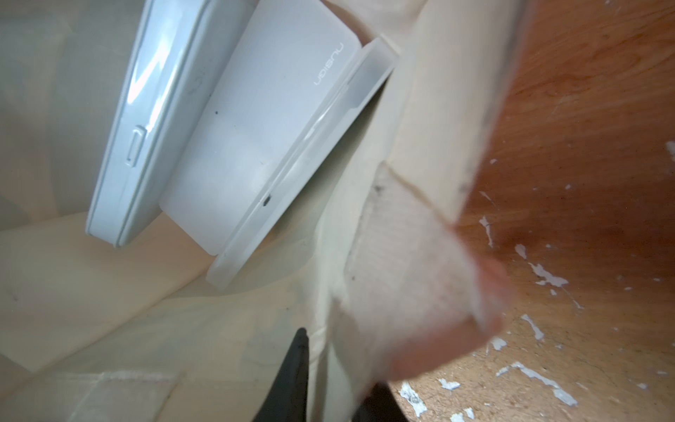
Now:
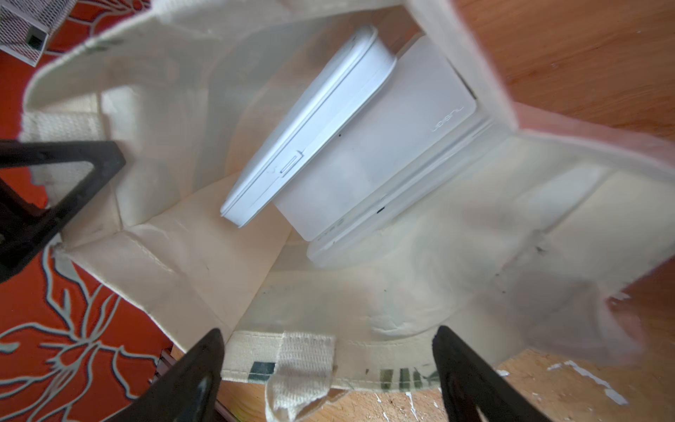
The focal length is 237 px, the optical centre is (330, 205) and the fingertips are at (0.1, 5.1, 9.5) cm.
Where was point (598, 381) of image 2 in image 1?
[546, 381]
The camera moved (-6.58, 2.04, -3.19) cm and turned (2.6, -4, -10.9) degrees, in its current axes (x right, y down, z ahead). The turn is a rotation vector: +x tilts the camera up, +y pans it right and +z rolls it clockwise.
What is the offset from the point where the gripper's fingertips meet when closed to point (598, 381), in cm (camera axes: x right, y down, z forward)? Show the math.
Same point in image 1: (546, 381)
Lens distortion: small
Corrected for the turn = (546, 381) rotated by (-2.6, 4, 10.9) degrees = (545, 455)
Shift in y = 455 - 381 = 74 px
Pixels from centre = 455 - 205 = 250 px
Depth = (focal length * move down - pixels from centre * move ahead) / shift = (237 * 2.04 - 250 * (-3.19)) / 74 = (483.48 - (-797.5)) / 74 = 1280.98 / 74 = 17.3 cm
Right of the camera ≈ 19.7 cm
Down from the camera ≈ 12.0 cm
From the fingertips = (right, down, depth) - fingertips = (19.7, 12.0, 17.3) - (0.1, 5.1, 9.5) = (19.6, 6.9, 7.8) cm
Between the fingers? no
